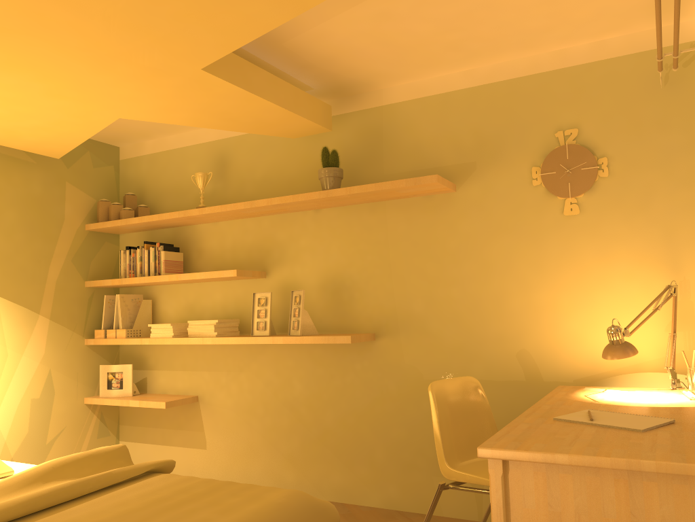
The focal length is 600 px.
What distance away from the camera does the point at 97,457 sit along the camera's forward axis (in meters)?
2.69

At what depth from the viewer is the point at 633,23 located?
282cm

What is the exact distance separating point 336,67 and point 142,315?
2174 mm

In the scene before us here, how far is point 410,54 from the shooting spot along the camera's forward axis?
308 centimetres

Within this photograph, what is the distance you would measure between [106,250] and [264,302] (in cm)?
149

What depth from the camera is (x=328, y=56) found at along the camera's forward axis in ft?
10.1

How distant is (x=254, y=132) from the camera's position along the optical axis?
3479mm

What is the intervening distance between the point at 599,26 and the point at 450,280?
1.43 meters

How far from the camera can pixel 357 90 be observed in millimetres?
3546

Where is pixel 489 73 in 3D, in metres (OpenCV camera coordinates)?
(0.77, -1.01, 3.24)

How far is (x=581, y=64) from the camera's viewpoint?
302 centimetres

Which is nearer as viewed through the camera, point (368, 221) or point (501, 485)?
point (501, 485)

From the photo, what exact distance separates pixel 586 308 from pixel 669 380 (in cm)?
48

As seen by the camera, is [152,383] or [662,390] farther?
[152,383]

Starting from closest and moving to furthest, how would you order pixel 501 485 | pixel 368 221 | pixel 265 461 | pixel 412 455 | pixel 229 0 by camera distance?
pixel 501 485 → pixel 229 0 → pixel 412 455 → pixel 368 221 → pixel 265 461

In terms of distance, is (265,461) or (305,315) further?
(265,461)

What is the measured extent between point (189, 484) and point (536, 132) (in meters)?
2.34

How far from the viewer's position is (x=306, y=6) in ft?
6.82

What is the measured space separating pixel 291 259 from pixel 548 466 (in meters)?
2.41

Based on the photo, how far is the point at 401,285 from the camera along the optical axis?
11.2 feet

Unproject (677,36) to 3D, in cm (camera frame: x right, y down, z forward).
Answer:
(132, -90, 240)

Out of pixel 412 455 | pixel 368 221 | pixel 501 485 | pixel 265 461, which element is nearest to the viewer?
pixel 501 485

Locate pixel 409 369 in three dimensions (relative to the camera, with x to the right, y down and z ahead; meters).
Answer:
(0.35, 0.60, 3.35)
